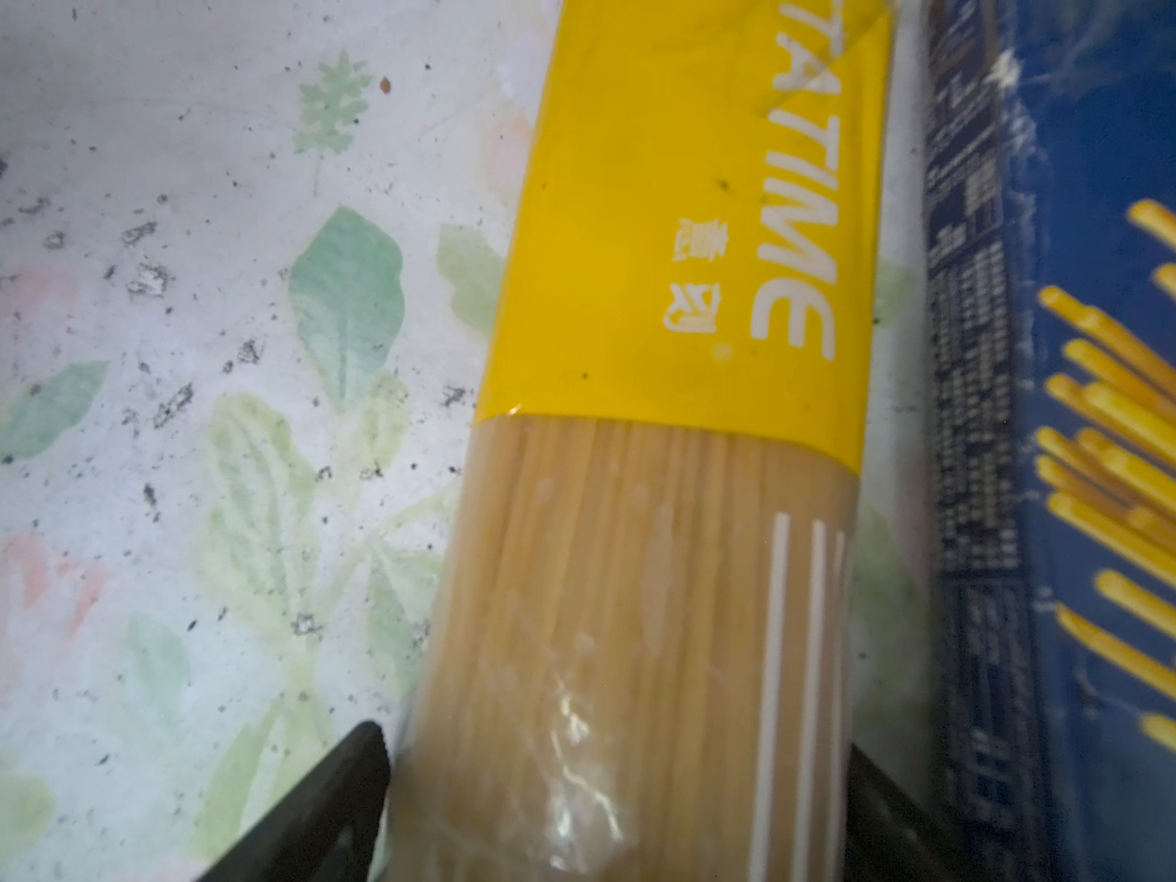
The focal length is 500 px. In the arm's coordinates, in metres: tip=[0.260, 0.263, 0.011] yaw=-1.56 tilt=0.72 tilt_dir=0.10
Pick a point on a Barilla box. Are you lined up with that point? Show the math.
Barilla box: pixel (1121, 120)
Where the gripper would land, going straight down: (585, 750)
Offset right in the picture: about 0.095 m
Offset up in the picture: about 0.100 m
Picture right, in the arm's axes = (cos(yaw), sin(yaw)) = (cos(-1.56), sin(-1.56)) = (0.011, -1.000)
Picture up, in the arm's axes = (-sin(yaw), cos(yaw)) = (1.000, 0.011)
Move = offset right * picture right + offset up * picture up = 0.095 * (0.011, -1.000) + 0.100 * (1.000, 0.011) = (0.101, -0.094) m
Target = tip + move = (0.260, 0.263) + (0.101, -0.094) = (0.361, 0.169) m
Length of the move = sqrt(0.101^2 + (-0.094)^2) = 0.138 m
Lined up (within 0.02 m)? 0.138 >= 0.02, so no
